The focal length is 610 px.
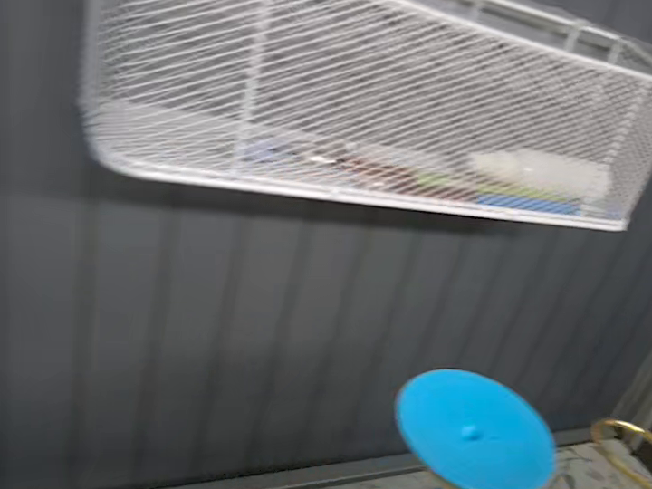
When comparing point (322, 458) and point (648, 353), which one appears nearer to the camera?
point (322, 458)

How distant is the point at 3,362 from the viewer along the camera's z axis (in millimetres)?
477

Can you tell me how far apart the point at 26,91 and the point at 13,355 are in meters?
0.194

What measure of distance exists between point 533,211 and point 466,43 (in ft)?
0.379

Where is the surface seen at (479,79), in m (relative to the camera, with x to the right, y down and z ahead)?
(0.108, -0.106, 0.429)

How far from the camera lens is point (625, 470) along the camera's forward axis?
76.2 centimetres

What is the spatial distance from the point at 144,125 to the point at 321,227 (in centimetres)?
24.0

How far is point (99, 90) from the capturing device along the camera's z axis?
0.300 m

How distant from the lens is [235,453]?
0.621 meters

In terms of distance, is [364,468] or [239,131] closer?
[239,131]

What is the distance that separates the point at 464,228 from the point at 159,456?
14.19 inches

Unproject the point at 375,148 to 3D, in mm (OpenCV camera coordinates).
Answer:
(35, -59, 417)

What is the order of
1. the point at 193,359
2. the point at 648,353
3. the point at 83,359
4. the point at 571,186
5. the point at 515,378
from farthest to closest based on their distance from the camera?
the point at 648,353 > the point at 515,378 > the point at 193,359 > the point at 83,359 > the point at 571,186

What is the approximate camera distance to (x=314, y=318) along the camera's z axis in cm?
57.3

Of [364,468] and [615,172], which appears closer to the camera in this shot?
[615,172]

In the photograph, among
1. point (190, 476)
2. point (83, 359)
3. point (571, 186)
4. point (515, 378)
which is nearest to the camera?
point (571, 186)

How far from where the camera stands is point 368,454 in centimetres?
70.6

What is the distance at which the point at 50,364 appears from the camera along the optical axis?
49.3 cm

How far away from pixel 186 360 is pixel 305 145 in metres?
0.251

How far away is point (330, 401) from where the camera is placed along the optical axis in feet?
2.090

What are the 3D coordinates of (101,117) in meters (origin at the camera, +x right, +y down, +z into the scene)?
(-0.105, -0.055, 0.302)

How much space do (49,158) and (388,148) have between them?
0.739ft

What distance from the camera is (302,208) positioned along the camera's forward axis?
51.2 centimetres
